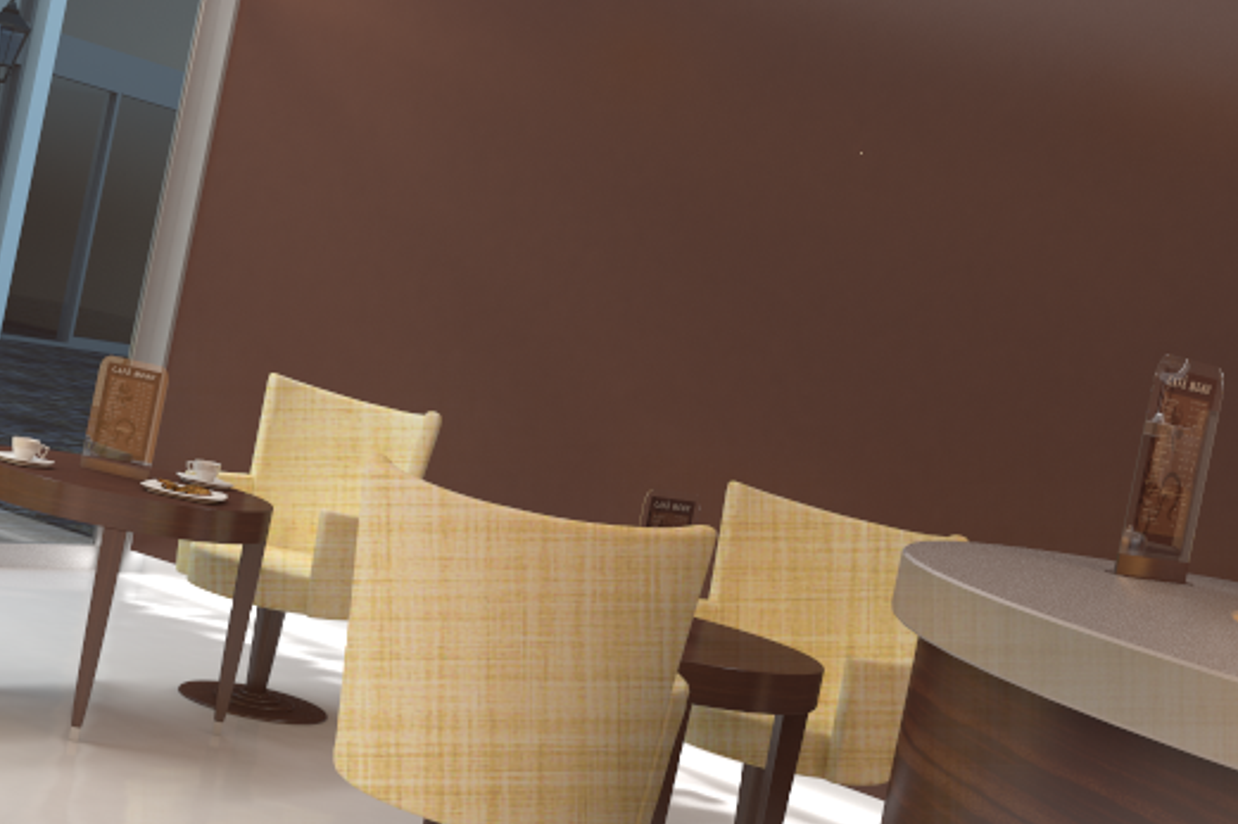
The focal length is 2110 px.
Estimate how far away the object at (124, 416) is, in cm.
609.4
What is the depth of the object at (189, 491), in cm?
590.6
